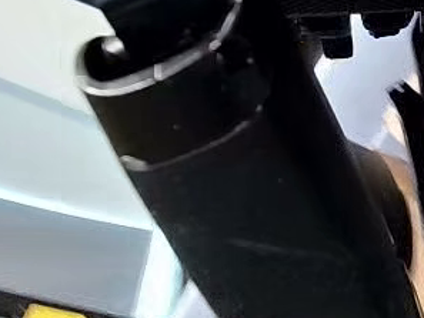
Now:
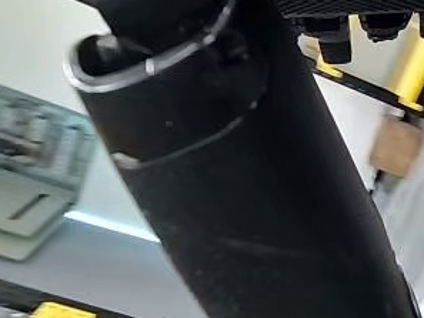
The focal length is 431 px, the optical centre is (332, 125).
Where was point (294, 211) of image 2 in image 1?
on the gripper
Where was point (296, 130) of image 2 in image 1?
on the gripper
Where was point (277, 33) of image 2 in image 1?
on the gripper
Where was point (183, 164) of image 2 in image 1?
on the gripper
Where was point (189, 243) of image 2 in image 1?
on the gripper
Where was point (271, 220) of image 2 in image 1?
on the gripper
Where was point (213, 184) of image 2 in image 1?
on the gripper
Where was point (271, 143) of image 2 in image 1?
on the gripper
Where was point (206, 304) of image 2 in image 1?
on the gripper
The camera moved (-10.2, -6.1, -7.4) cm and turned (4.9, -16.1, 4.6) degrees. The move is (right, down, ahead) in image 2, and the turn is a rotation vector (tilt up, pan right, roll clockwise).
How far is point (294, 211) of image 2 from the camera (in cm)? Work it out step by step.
In image 1: it moves with the camera, so can't triangulate
Depth ~ 6.8 cm
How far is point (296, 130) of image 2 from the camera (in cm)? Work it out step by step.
In image 1: it moves with the camera, so can't triangulate
Depth ~ 6.7 cm
